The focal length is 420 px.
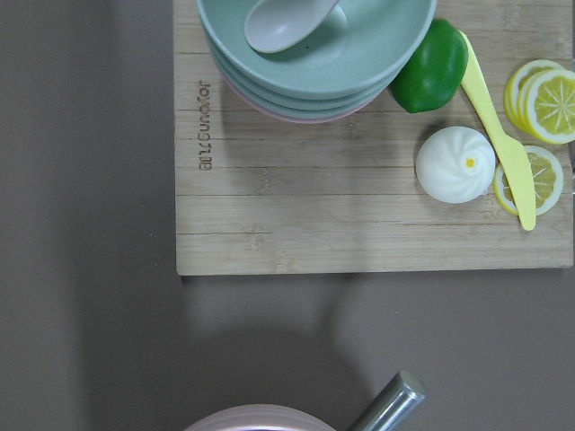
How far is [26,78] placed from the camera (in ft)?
1.105

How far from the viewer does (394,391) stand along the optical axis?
0.227m

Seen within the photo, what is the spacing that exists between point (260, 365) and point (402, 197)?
18.4 cm

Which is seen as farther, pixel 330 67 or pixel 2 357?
pixel 2 357

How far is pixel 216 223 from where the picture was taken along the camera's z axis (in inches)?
13.06

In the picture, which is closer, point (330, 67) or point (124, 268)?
point (330, 67)

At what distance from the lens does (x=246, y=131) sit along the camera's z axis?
331 mm

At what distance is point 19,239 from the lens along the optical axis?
340 mm

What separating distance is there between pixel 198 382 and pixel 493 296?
26.4 centimetres

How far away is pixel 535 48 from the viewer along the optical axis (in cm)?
34.5

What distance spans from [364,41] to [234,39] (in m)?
0.085

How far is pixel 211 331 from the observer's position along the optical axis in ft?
1.146

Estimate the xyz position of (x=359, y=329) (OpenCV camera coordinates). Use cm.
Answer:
(6.1, 9.8, 35.5)

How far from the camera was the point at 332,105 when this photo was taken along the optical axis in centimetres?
24.2

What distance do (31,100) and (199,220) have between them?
0.555 ft

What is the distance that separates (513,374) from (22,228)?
0.436 metres

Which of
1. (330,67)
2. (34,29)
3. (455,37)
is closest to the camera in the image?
(330,67)

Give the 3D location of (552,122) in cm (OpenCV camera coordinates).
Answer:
(21.0, -7.3, 33.1)

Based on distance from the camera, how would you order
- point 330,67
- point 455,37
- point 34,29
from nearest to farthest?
point 330,67 → point 455,37 → point 34,29

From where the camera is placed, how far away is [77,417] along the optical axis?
0.345 meters

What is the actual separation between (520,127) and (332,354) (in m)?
0.245

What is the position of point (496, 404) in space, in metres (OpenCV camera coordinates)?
(0.182, 0.167, 0.363)

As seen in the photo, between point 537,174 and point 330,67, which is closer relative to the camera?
point 330,67
